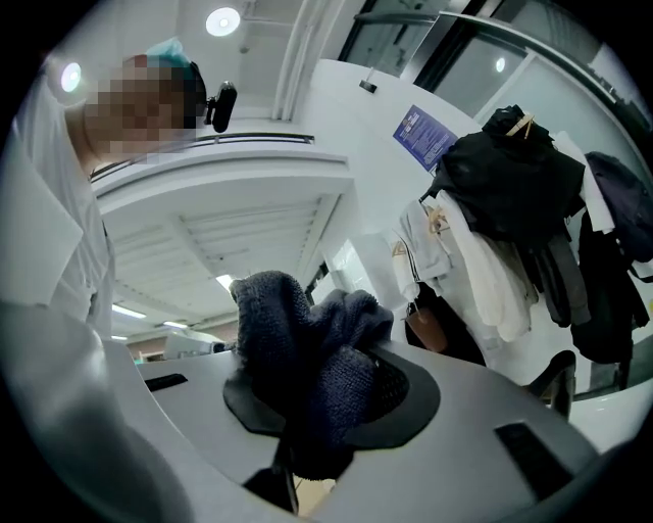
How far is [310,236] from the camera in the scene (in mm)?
2708

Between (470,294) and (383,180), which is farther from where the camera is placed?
(383,180)

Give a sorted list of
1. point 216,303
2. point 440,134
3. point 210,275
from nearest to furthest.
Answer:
point 440,134 < point 210,275 < point 216,303

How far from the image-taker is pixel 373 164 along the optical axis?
4.095 ft

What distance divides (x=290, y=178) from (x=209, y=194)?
28.54 inches

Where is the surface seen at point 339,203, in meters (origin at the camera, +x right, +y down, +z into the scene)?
(0.072, -0.718, 1.891)

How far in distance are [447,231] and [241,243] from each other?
2.512 m

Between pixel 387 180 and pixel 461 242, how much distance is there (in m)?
0.896

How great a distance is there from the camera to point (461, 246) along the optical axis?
0.504m

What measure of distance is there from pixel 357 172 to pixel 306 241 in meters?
1.717

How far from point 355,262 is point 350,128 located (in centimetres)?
143.4

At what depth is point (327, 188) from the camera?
156.6 cm

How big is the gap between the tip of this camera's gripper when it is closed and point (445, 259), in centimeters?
74.9

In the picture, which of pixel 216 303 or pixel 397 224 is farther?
pixel 216 303

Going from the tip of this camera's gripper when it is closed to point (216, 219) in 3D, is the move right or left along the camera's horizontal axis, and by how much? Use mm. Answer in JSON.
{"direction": "left", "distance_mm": 1380}

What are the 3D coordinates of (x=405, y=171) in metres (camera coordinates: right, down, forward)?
(0.533, -0.662, 0.992)

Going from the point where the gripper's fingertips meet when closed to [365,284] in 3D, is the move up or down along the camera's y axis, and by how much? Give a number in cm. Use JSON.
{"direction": "down", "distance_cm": 13.3}

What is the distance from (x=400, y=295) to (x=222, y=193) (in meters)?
1.715

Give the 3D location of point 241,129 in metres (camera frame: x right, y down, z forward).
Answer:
(-1.530, -2.176, 1.870)

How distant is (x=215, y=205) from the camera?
1.196m

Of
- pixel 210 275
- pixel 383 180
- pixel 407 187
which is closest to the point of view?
pixel 407 187

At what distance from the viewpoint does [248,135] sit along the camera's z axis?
164.2cm

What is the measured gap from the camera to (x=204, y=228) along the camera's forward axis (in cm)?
156.8

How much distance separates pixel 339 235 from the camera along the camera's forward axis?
6.692 feet

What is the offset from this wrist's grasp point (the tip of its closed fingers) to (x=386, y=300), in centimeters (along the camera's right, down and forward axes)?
(39.2, 24.3, 97.2)

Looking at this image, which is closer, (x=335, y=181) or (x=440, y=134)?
(x=440, y=134)

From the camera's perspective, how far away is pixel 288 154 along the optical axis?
129.7cm
